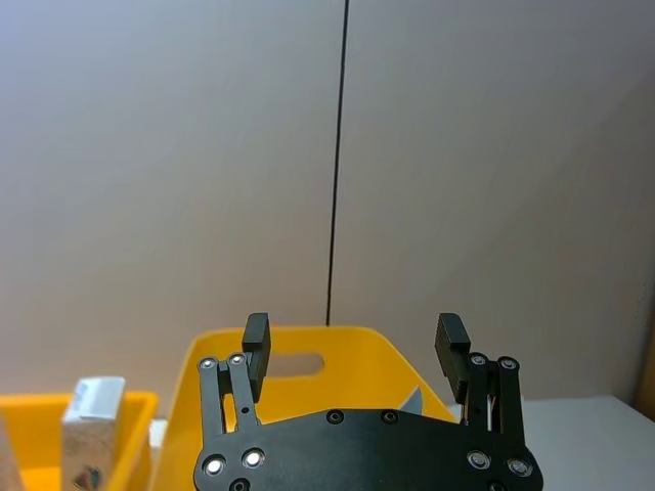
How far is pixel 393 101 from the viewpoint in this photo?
1.428 ft

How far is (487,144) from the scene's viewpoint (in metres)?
0.46

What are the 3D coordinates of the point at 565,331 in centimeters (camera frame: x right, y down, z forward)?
(31.2, 11.4, 52.6)

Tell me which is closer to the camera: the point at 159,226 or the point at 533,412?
the point at 159,226

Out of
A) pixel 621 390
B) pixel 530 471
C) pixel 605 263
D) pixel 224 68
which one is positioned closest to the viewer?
pixel 530 471

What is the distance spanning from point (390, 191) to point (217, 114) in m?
0.20

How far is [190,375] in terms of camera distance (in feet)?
1.19

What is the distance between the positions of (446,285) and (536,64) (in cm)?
27.1

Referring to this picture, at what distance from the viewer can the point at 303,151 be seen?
0.43m

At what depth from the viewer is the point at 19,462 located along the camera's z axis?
36.9cm

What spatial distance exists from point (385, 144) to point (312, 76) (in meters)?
0.11

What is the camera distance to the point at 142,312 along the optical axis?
0.44 m

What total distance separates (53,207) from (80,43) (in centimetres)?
16.1

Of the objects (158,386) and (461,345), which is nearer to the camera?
(461,345)

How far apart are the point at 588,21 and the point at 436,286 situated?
34.4 centimetres

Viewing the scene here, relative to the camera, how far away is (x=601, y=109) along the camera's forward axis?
470 mm

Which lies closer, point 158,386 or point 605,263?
point 158,386

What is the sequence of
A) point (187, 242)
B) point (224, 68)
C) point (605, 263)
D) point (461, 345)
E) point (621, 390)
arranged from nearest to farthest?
point (461, 345)
point (224, 68)
point (187, 242)
point (605, 263)
point (621, 390)

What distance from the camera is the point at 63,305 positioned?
1.387 ft

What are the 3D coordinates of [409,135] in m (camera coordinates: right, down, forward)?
(0.089, -0.122, 0.445)

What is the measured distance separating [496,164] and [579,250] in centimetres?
16.2

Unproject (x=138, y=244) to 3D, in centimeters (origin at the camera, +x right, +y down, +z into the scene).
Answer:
(-20.1, -0.1, 42.3)

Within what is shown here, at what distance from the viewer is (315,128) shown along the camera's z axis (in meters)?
0.43
